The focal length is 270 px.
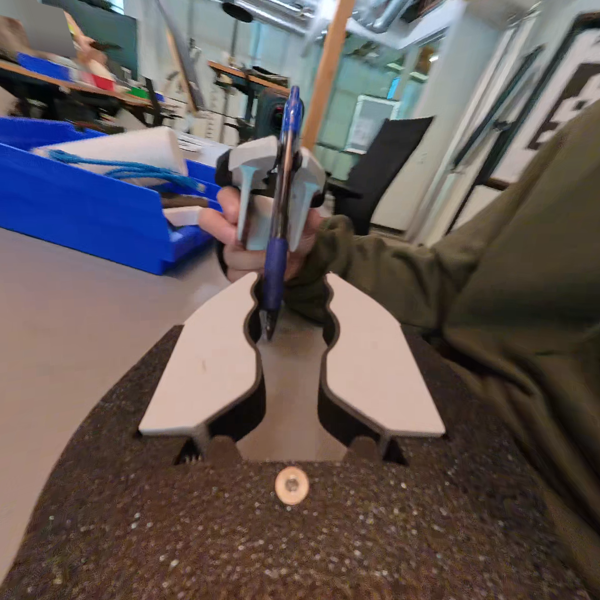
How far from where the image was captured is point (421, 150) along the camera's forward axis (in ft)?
12.117

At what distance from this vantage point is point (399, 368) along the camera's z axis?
0.255 feet

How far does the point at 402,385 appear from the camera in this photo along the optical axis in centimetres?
7.3

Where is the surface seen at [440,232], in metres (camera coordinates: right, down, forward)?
(1.812, -0.870, 3.535)

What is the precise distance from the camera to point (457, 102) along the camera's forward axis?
3.429 metres

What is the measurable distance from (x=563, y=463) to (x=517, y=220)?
219mm

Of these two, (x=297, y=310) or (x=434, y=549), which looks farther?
(x=297, y=310)

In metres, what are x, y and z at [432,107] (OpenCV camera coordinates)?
(1.674, -2.438, 3.464)

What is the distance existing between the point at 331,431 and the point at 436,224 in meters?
4.112

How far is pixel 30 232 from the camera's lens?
1.030ft

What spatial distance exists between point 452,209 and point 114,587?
407.1 centimetres

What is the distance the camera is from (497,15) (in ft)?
9.409

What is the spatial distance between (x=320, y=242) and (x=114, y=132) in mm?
756

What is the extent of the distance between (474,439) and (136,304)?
29.6 cm

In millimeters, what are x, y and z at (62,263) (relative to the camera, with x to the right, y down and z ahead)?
(-263, -41, 294)

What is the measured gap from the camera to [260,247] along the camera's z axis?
0.765ft

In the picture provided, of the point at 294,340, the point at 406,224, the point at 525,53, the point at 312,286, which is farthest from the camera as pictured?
the point at 406,224

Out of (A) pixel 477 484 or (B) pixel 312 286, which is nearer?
(A) pixel 477 484

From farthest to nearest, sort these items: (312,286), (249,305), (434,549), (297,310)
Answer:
(297,310), (312,286), (249,305), (434,549)

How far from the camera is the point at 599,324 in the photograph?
0.714ft

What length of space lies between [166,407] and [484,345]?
0.330 metres

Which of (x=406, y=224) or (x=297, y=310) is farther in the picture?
(x=406, y=224)

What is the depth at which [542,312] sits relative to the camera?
257mm
